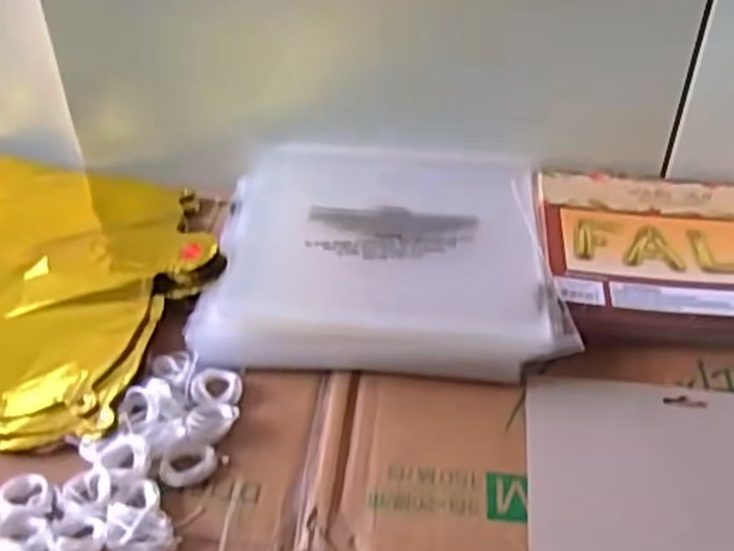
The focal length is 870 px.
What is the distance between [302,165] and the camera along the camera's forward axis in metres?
0.706

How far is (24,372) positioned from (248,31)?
1.129ft

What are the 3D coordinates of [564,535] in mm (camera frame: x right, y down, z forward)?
(103, 136, 445)

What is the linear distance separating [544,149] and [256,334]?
39.1 centimetres

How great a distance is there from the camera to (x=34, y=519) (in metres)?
0.448

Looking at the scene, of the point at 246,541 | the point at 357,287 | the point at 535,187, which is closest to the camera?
the point at 246,541

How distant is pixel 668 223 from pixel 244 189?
31.8 cm

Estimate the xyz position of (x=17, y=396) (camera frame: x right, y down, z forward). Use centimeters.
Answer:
(-20.0, 7.0, 50.6)

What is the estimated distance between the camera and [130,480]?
470mm

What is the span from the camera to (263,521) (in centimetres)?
45.9

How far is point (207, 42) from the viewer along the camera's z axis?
72.2cm

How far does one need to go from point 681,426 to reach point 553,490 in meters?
0.098

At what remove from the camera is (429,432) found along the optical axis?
1.670ft

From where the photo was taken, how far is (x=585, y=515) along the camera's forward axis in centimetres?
45.5

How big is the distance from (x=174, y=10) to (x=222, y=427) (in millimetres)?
354

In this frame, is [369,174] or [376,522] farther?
[369,174]

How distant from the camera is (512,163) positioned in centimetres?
70.2

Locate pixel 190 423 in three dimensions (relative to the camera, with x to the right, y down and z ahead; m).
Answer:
(-0.101, 0.085, 0.500)

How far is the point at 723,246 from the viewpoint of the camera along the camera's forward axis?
61.1 centimetres

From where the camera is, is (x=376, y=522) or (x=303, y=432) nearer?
(x=376, y=522)

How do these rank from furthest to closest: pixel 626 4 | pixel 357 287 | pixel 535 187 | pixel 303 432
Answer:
pixel 626 4 → pixel 535 187 → pixel 357 287 → pixel 303 432

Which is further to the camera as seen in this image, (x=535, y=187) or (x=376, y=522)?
(x=535, y=187)

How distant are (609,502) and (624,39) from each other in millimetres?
456
